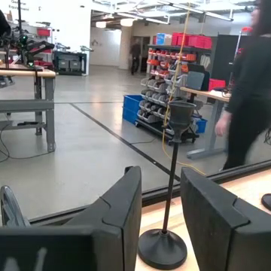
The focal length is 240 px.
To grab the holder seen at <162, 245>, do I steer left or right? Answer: For the holder seen at <162, 245>, it's right.
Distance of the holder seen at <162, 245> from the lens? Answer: Its depth is about 13.3 inches.
